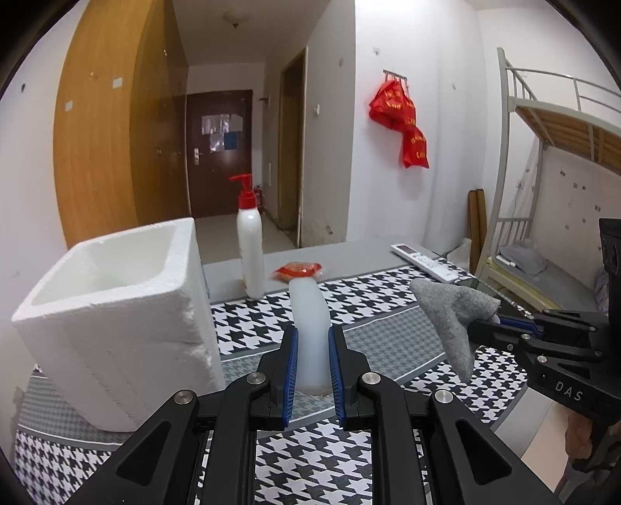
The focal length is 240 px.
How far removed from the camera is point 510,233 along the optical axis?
1.284m

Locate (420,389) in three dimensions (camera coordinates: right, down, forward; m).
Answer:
(0.126, 0.139, 0.232)

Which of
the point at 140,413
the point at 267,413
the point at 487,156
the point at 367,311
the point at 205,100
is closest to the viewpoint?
the point at 267,413

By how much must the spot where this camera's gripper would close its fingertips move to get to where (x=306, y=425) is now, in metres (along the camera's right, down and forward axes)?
(-0.005, 0.118, 0.070)

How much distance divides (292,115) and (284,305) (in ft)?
8.719

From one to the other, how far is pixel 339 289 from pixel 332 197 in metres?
1.299

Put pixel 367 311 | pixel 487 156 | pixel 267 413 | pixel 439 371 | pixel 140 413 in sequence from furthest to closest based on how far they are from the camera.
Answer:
pixel 487 156 > pixel 367 311 > pixel 439 371 > pixel 140 413 > pixel 267 413

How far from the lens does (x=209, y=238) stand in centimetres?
270.0

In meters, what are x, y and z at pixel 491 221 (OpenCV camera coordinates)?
(1.062, -0.290, 1.100)

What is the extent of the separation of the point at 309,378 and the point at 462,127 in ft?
7.350

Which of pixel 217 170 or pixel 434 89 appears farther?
pixel 217 170

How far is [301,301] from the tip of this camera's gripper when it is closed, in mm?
21

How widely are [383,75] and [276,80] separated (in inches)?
73.30

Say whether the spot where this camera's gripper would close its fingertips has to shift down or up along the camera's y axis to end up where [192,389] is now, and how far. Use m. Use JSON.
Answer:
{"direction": "down", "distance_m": 0.062}

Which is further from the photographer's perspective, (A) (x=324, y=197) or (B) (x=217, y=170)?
(B) (x=217, y=170)

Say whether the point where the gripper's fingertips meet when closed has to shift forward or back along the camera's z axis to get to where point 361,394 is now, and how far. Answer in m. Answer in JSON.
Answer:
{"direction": "back", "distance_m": 0.056}

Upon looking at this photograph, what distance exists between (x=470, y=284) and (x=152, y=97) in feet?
6.797

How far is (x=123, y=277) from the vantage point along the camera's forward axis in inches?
9.12

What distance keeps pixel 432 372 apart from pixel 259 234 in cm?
31.1

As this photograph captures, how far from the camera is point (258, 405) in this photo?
0.070 meters

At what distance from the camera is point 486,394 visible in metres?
0.209

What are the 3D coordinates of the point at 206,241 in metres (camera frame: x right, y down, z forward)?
(-1.253, -0.336, 2.614)

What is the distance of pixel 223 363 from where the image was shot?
267mm

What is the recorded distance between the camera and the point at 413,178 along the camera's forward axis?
59.24 inches

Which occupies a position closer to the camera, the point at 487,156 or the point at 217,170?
the point at 487,156

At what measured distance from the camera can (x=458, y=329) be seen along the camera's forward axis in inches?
5.55

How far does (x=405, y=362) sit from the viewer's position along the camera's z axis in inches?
10.78
